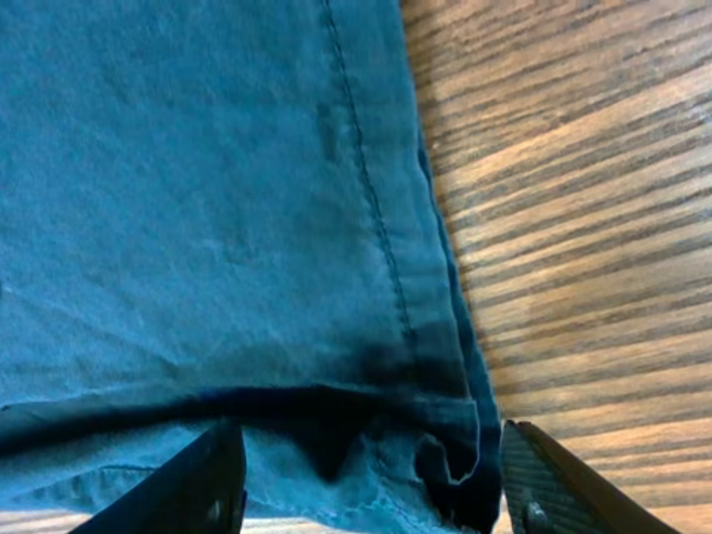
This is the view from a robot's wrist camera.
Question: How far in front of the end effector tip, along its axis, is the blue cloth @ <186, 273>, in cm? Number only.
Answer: 2.7

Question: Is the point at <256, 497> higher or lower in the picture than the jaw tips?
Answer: lower

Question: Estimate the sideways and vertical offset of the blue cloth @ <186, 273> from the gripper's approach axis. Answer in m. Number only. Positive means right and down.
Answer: -0.045, -0.024

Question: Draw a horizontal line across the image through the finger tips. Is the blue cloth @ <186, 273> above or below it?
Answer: above

